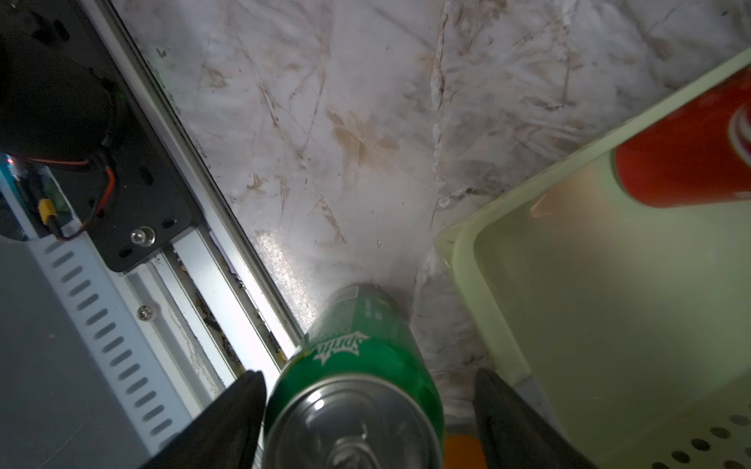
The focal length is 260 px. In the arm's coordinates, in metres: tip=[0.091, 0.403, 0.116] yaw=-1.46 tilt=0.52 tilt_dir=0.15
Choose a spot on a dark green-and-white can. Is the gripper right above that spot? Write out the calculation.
Dark green-and-white can: at (353, 411)
Spot straight below the gripper: (371, 383)
Gap right in the image ≈ -0.005 m
Gap up in the image ≈ 0.000 m
Image right, in the arm's axes = (cos(yaw), sin(yaw)) = (cos(-1.46), sin(-1.46)) = (0.111, -0.994)
Image up, in the arm's axes = (-sin(yaw), cos(yaw)) = (0.994, 0.111)
Move = gap right × image right + gap up × image up = -0.005 × (0.111, -0.994) + 0.000 × (0.994, 0.111) = (-0.001, 0.005) m
Target = tip + move = (0.091, 0.403) + (-0.001, 0.005) = (0.090, 0.408) m
Distance to move = √((-0.001)² + 0.005²) = 0.005 m
Lined up (within 0.02 m)? 0.005 < 0.02, so yes
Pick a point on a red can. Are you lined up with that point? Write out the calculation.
Red can: at (658, 176)
Spot straight below the gripper: (371, 383)
Gap right in the image ≈ 0.177 m
Gap up in the image ≈ 0.090 m
Image right, in the arm's axes = (cos(yaw), sin(yaw)) = (cos(-1.46), sin(-1.46)) = (0.111, -0.994)
Image up, in the arm's axes = (-sin(yaw), cos(yaw)) = (0.994, 0.111)
Move = gap right × image right + gap up × image up = 0.177 × (0.111, -0.994) + 0.090 × (0.994, 0.111) = (0.109, -0.166) m
Target = tip + move = (0.091, 0.403) + (0.109, -0.166) = (0.200, 0.237) m
Distance to move = √(0.109² + (-0.166)²) = 0.199 m
Lined up (within 0.02 m)? 0.199 ≥ 0.02, so no
